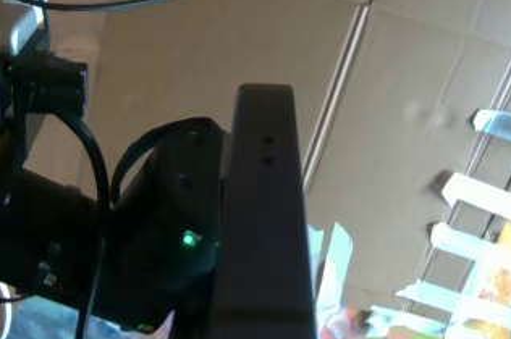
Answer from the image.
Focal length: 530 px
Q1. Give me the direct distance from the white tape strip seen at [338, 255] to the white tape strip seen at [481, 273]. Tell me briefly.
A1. Straight line: 316 millimeters.

